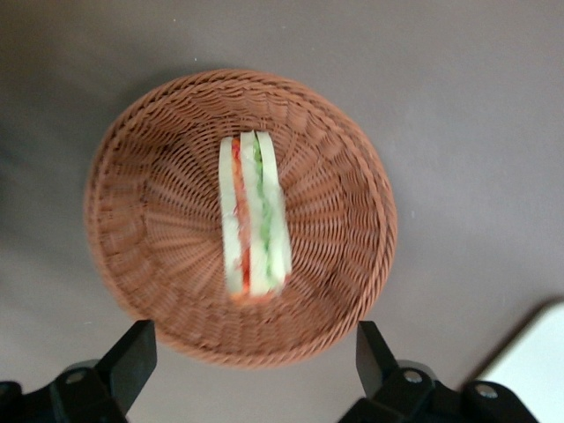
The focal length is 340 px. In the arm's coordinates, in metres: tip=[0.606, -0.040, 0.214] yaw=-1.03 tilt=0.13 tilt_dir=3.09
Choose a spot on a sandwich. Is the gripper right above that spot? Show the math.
Sandwich: at (253, 216)
Where the gripper would land: (277, 249)
Error right in the picture ≈ -0.019 m
Error up in the picture ≈ 0.022 m
Picture right, in the arm's axes = (cos(yaw), sin(yaw)) = (cos(-1.03), sin(-1.03)) = (0.515, -0.857)
Picture up, in the arm's axes = (-sin(yaw), cos(yaw)) = (0.857, 0.515)
Move = error right × picture right + error up × picture up = -0.019 × (0.515, -0.857) + 0.022 × (0.857, 0.515) = (0.009, 0.028) m
New position = tip + move = (0.606, -0.040) + (0.009, 0.028) = (0.615, -0.012) m
Length of the move = √(0.009² + 0.028²) = 0.029 m
Lined up (within 0.02 m)? 0.029 ≥ 0.02, so no
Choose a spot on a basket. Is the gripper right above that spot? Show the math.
Basket: at (150, 219)
Where the gripper would land: (277, 249)
Error right in the picture ≈ -0.144 m
Error up in the picture ≈ -0.006 m (measured in the arm's xy plane; from this camera angle, the point appears above the landing spot)
Picture right, in the arm's axes = (cos(yaw), sin(yaw)) = (cos(-1.03), sin(-1.03)) = (0.515, -0.857)
Picture up, in the arm's axes = (-sin(yaw), cos(yaw)) = (0.857, 0.515)
Move = error right × picture right + error up × picture up = -0.144 × (0.515, -0.857) + (-0.006) × (0.857, 0.515) = (-0.079, 0.120) m
New position = tip + move = (0.606, -0.040) + (-0.079, 0.120) = (0.527, 0.080) m
Length of the move = √((-0.079)² + 0.120²) = 0.144 m
Lined up (within 0.02 m)? 0.144 ≥ 0.02, so no
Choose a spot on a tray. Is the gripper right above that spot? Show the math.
Tray: at (538, 352)
Where the gripper would land: (277, 249)
Error right in the picture ≈ 0.290 m
Error up in the picture ≈ -0.164 m
Picture right, in the arm's axes = (cos(yaw), sin(yaw)) = (cos(-1.03), sin(-1.03)) = (0.515, -0.857)
Picture up, in the arm's axes = (-sin(yaw), cos(yaw)) = (0.857, 0.515)
Move = error right × picture right + error up × picture up = 0.290 × (0.515, -0.857) + (-0.164) × (0.857, 0.515) = (0.009, -0.333) m
New position = tip + move = (0.606, -0.040) + (0.009, -0.333) = (0.615, -0.373) m
Length of the move = √(0.009² + (-0.333)²) = 0.333 m
Lined up (within 0.02 m)? 0.333 ≥ 0.02, so no
